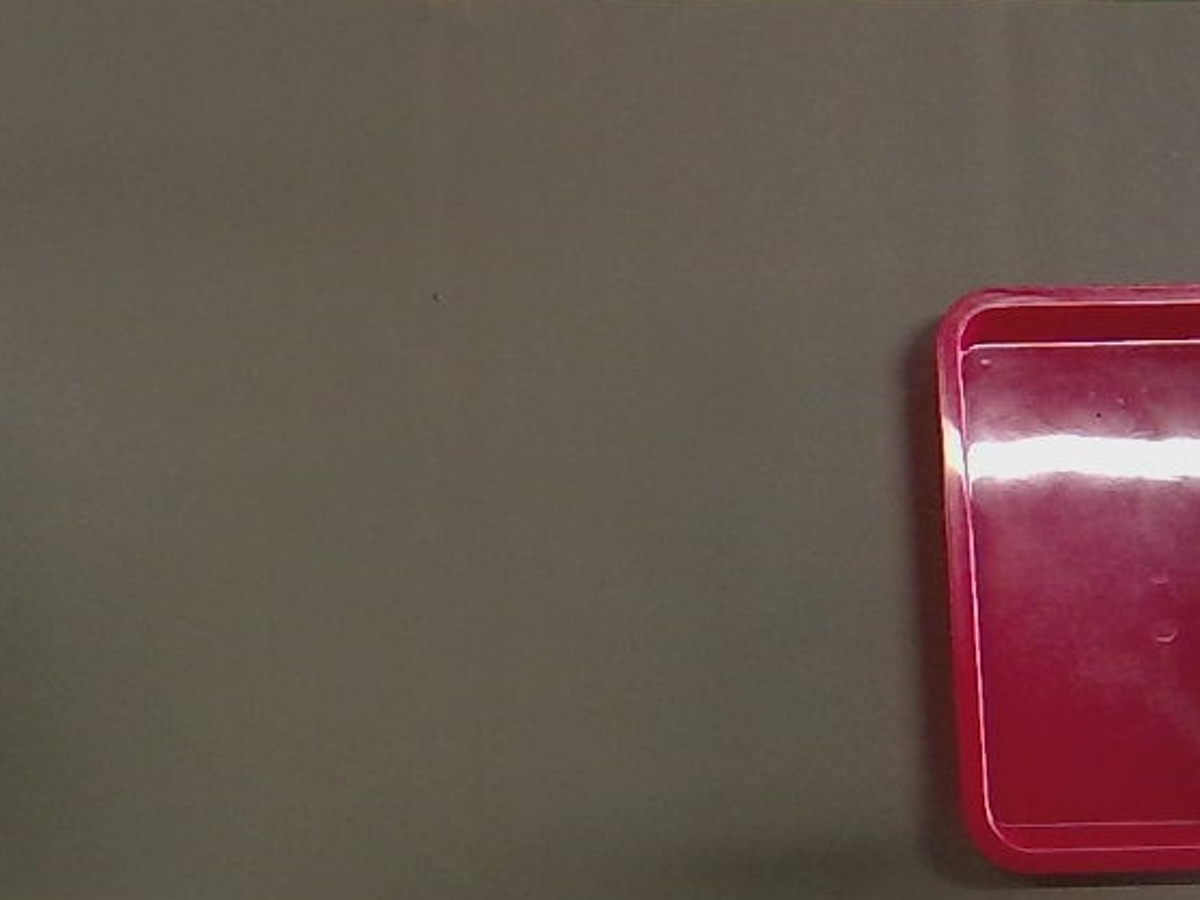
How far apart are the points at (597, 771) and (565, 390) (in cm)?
22.5
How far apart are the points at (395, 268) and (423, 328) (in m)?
0.040
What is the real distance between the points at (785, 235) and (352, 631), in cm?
35.2
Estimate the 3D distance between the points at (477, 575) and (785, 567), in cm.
18.0
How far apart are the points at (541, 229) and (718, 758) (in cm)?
33.1
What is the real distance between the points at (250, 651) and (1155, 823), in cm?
52.6
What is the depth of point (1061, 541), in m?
0.854
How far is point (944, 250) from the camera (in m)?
0.882
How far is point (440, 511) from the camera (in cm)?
86.3
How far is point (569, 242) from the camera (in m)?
0.882
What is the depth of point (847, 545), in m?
0.858
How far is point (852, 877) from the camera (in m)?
0.843
